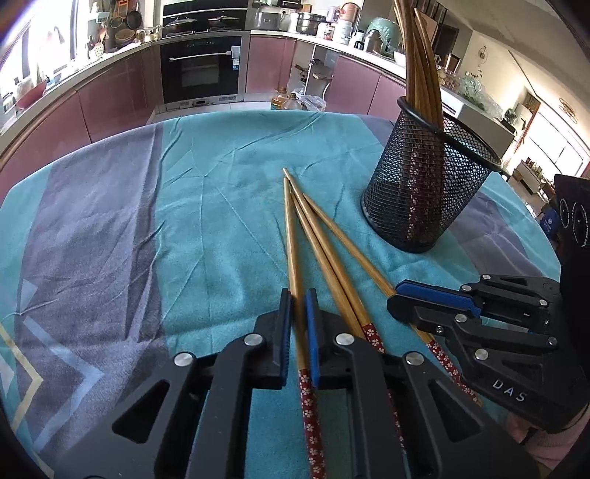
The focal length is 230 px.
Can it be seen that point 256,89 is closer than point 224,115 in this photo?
No

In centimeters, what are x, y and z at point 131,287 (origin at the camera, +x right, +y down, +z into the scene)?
(-10.1, 3.0, 10.9)

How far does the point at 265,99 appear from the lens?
2050 mm

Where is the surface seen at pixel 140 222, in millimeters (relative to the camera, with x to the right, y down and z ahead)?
(-114, -11, 136)

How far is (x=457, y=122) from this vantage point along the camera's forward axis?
0.451 feet

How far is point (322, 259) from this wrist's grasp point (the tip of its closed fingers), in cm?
3.0

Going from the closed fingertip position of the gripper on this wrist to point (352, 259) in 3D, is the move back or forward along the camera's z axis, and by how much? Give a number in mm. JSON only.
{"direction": "forward", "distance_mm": 21}

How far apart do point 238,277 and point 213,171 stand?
102 mm

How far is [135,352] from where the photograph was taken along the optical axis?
88 millimetres

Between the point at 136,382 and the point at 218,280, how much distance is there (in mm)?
80

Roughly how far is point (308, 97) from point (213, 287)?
5.558 ft

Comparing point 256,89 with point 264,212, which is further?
point 256,89

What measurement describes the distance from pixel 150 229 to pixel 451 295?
0.201 metres

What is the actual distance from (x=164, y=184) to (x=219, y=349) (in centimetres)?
13.7

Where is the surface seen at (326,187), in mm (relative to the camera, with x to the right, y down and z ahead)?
(26, -44, 191)

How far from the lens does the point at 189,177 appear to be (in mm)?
171

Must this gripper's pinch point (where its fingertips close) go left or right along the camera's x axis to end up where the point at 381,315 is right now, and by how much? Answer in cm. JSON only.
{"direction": "right", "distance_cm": 5.3}

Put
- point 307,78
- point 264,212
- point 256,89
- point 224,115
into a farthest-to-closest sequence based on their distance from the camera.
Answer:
point 256,89
point 307,78
point 224,115
point 264,212

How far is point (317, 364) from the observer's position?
7.0cm

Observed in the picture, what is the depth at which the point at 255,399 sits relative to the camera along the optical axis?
9.0 cm

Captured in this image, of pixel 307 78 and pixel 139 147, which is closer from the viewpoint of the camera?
pixel 139 147

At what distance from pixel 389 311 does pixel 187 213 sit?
0.152 meters

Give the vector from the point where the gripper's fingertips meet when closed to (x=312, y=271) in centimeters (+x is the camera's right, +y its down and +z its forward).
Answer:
(1.0, -1.4, 1.0)

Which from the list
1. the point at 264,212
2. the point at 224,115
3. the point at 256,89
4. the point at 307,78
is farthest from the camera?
the point at 256,89

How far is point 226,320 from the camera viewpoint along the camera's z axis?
113 mm

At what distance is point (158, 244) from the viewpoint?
0.131 m

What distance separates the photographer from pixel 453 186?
0.378 ft
